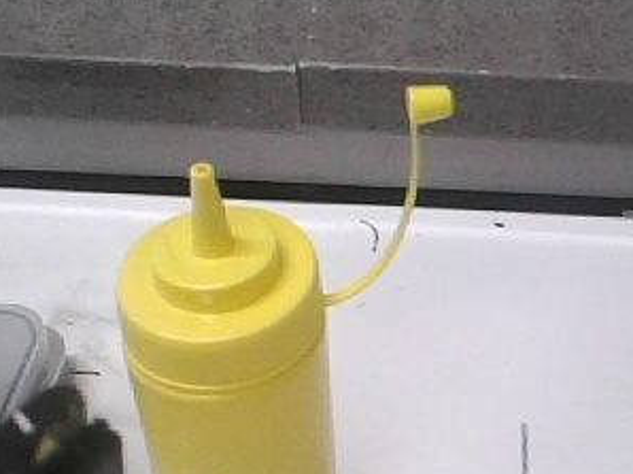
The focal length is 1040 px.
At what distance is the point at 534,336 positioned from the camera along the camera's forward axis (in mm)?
508

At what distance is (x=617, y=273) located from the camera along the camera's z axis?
53.9 cm

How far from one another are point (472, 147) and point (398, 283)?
0.086 m

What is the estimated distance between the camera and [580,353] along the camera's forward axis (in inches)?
19.66

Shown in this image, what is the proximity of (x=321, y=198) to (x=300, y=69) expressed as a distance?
0.319ft

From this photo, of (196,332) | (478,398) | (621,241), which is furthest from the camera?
(621,241)

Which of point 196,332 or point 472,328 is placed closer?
point 196,332

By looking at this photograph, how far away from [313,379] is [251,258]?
46 mm

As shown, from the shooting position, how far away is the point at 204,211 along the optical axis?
29.7 centimetres

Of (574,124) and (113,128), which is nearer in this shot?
(574,124)

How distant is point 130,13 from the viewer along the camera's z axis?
1.902ft

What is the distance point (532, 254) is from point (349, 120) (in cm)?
12.1

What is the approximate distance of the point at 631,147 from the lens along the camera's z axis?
1.782ft

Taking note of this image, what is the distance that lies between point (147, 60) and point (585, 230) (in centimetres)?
25.1

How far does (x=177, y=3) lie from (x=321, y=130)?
0.371ft

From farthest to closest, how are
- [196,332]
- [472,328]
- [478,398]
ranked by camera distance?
[472,328], [478,398], [196,332]

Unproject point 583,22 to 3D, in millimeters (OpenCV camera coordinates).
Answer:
(144, -116, 552)

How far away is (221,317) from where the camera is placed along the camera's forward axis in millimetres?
299

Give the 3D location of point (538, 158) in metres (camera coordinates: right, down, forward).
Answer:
(0.120, -0.042, 0.559)

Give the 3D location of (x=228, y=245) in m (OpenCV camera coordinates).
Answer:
(-0.025, 0.002, 0.305)

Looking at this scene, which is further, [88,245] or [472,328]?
[88,245]

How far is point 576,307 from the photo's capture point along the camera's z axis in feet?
1.713

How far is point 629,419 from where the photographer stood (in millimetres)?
469
